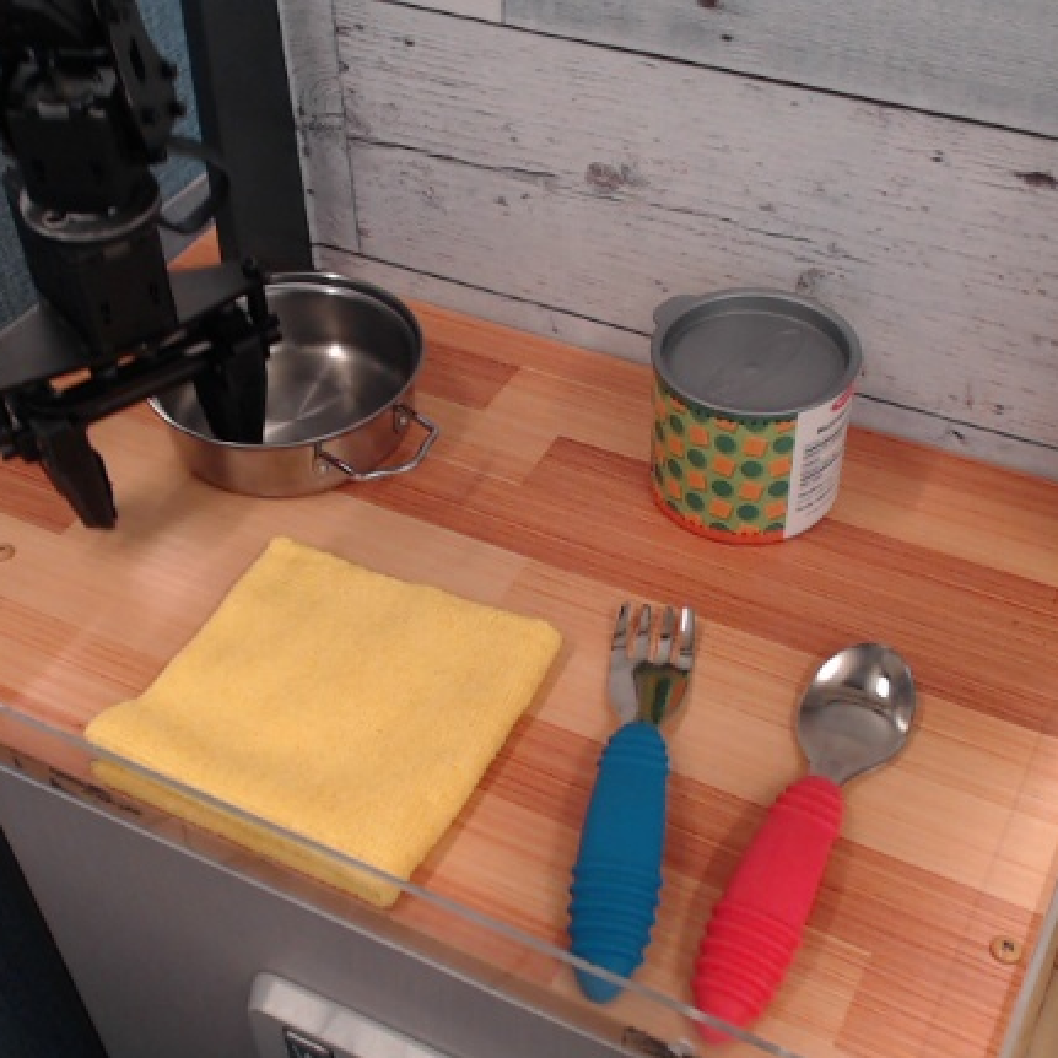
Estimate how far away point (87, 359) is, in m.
0.456
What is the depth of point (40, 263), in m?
0.461
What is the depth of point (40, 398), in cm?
46.0
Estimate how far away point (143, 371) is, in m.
0.480
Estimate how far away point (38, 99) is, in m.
0.407
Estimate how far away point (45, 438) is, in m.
0.459
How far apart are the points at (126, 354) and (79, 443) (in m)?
0.032
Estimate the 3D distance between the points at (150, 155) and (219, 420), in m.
0.116
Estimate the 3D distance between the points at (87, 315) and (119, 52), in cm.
8.5
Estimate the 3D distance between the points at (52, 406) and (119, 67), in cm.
11.3
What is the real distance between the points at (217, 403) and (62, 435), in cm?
6.6
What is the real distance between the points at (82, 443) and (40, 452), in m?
0.015
